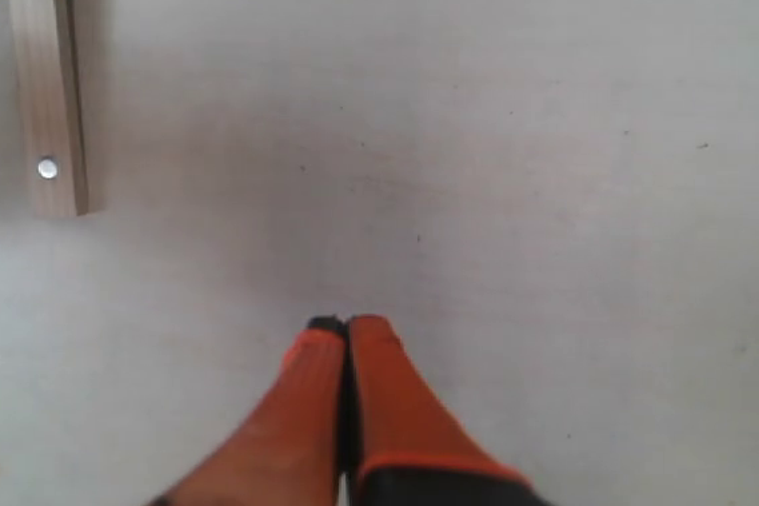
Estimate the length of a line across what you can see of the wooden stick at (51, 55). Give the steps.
Real size ≈ 1.9 cm
Edges: (17, 59), (72, 53)
Apparent size = √((72 − 17)² + (59 − 53)²) = 55 px
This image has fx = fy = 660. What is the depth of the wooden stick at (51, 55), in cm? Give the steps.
Distance = focal length × real size / apparent size = 660 × 1.9 / 55 = 22.8 cm
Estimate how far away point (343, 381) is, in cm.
9.6
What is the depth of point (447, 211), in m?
0.216
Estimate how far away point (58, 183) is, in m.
0.232
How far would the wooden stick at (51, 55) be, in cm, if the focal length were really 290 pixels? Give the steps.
Distance = focal length × real size / apparent size = 290 × 1.9 / 55 = 10.0 cm
